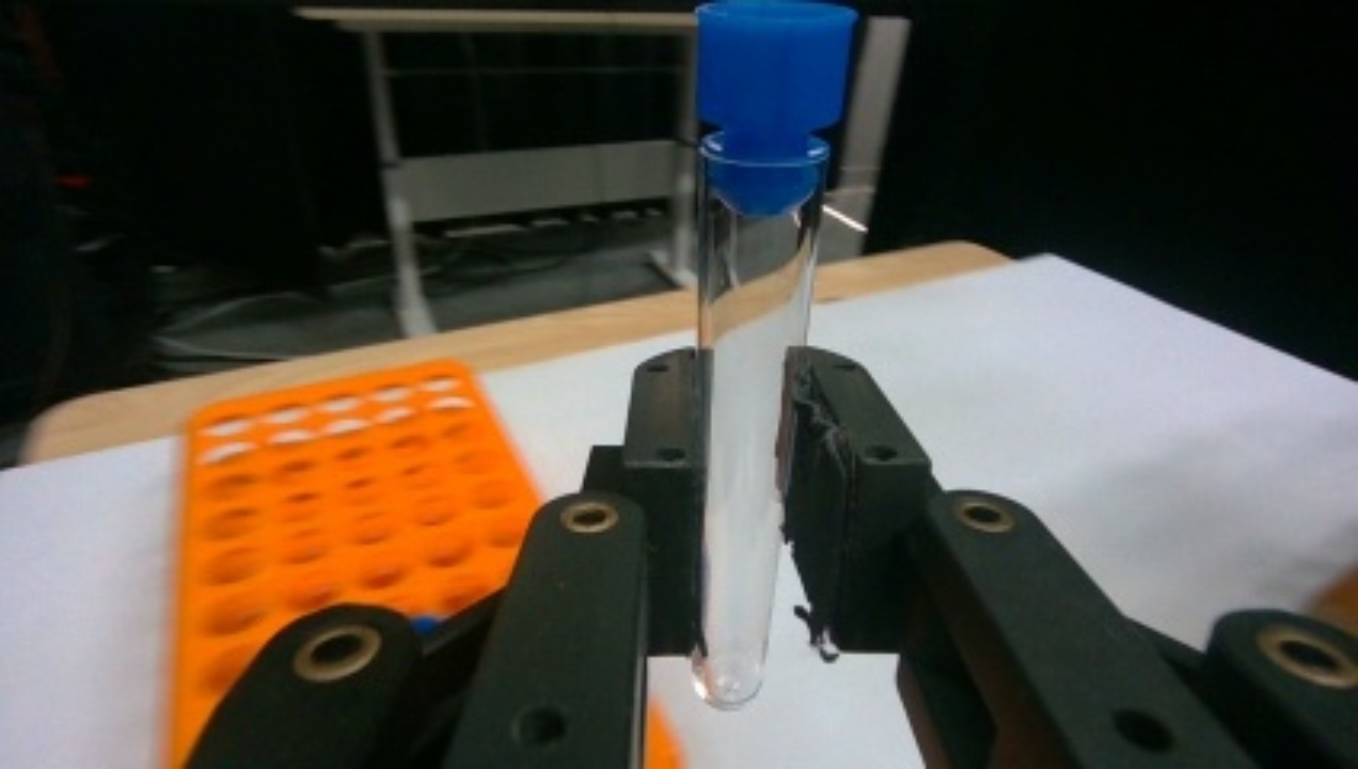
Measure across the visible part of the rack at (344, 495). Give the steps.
Actual span ≈ 13.1 cm
Edge pixels: (180, 594), (495, 417)
Span in pixels = √((495 − 180)² + (594 − 417)²) = 361 px
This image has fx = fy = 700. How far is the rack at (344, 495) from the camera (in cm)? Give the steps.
Distance = focal length × actual span / span in pixels = 700 × 13.1 / 361 = 25.4 cm
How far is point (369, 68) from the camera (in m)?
1.432
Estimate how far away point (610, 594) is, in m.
0.061
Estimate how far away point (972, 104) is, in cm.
135.4
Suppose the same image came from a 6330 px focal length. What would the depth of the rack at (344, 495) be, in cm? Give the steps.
Distance = focal length × actual span / span in pixels = 6330 × 13.1 / 361 = 229.7 cm
